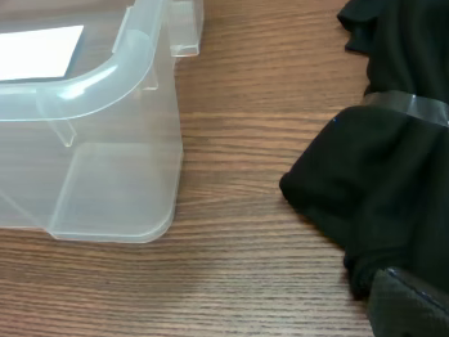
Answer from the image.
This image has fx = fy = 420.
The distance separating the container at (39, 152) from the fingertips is 105 mm.
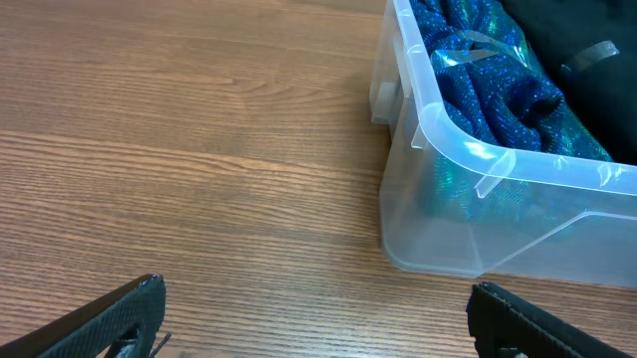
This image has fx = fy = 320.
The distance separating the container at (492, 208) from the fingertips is 120 mm.
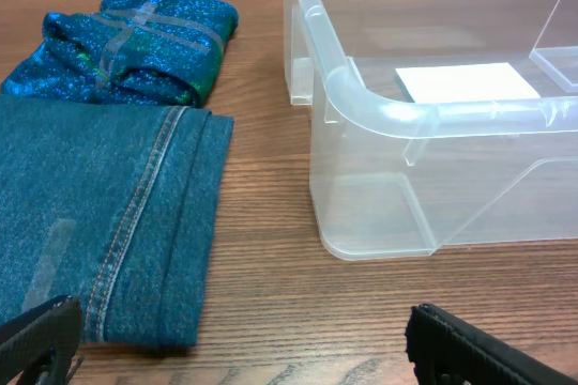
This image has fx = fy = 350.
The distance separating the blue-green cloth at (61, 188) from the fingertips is 203 mm.
